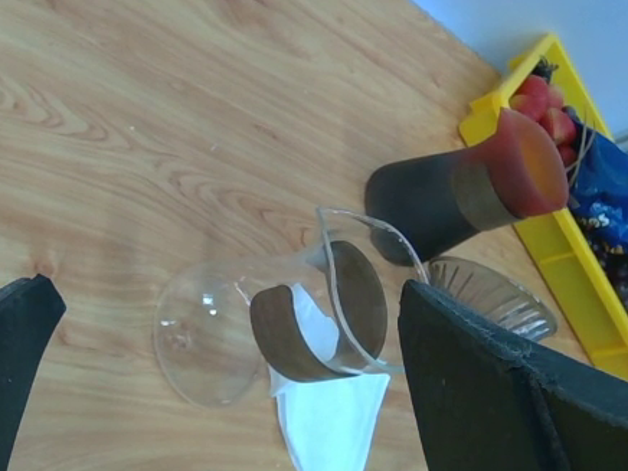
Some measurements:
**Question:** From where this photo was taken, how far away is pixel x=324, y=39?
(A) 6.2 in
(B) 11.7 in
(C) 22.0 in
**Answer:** C

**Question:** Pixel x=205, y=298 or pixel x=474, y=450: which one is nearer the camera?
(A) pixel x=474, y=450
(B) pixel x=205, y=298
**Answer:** A

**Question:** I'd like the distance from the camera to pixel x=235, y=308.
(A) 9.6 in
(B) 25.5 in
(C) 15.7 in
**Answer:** C

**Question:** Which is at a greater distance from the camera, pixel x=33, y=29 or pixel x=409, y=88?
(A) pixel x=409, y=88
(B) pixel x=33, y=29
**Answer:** A

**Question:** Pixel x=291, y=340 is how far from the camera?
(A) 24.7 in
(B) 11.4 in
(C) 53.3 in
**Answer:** B

